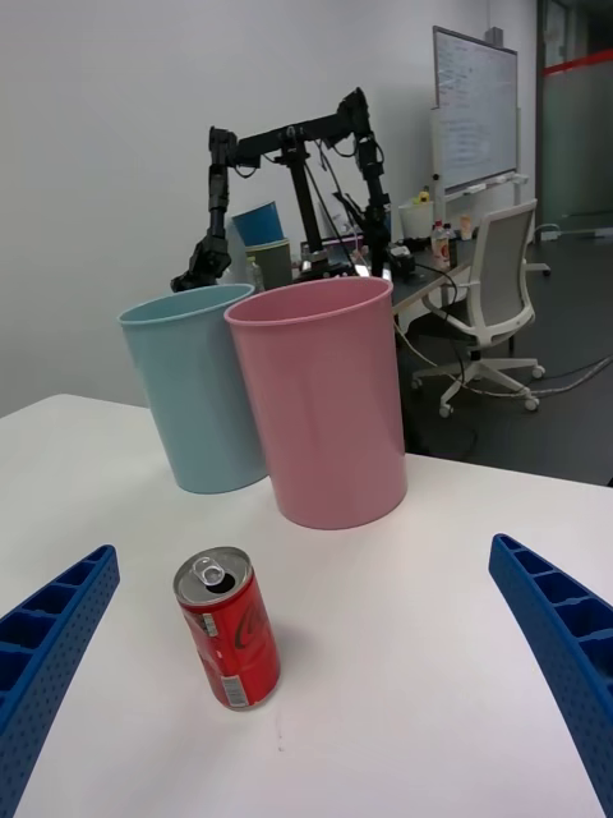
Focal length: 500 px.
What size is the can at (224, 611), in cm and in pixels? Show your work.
Physical size ≈ 11.7 cm
Opposite edges: (204, 551), (256, 707)
Size in pixels = sqrt((256 - 204)^2 + (707 - 551)^2) = 164 px
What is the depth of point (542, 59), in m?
5.561
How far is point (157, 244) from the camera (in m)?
1.855
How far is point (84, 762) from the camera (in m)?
0.332
